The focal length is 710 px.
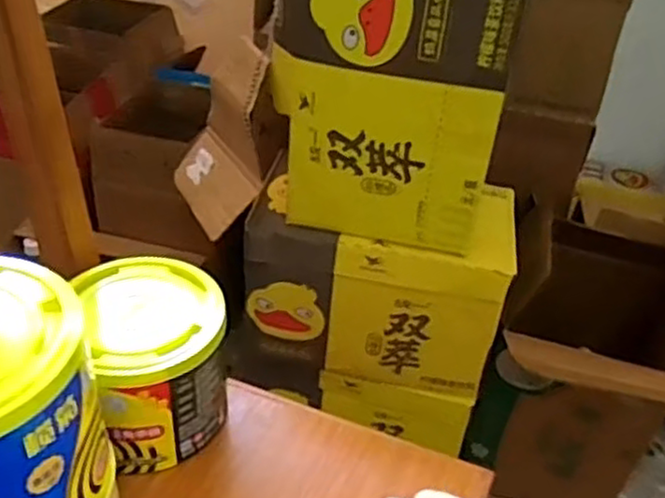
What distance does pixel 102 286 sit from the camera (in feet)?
1.886

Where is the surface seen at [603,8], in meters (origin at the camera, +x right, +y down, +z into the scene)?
(0.388, -0.344, 0.998)

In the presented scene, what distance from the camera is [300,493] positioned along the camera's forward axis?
572 mm

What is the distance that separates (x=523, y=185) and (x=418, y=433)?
0.493 metres

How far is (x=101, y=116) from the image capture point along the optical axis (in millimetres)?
1119

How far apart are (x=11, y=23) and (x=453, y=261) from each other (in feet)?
1.623

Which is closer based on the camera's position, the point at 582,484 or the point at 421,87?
the point at 421,87

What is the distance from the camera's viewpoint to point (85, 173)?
108.5 centimetres

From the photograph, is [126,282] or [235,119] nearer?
[126,282]

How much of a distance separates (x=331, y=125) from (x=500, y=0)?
208mm

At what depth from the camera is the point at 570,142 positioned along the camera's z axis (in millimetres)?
1129

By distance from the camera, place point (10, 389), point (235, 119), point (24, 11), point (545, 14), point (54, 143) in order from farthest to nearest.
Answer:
point (545, 14)
point (235, 119)
point (54, 143)
point (24, 11)
point (10, 389)

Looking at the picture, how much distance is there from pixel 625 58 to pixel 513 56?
0.771 meters

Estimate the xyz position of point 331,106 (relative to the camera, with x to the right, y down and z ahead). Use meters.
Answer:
(-0.001, -0.146, 0.724)

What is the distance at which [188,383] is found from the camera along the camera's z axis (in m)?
0.542

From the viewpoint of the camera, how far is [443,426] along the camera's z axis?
94.4 cm

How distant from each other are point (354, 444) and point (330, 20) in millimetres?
393

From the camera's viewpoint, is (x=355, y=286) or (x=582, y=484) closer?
(x=355, y=286)

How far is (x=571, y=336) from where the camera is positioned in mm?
1067

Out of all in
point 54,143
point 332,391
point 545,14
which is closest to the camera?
point 54,143

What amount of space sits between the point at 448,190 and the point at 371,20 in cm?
20.0

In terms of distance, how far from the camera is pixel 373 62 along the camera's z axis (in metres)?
0.688

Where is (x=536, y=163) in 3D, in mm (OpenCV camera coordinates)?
(345, -144, 1186)
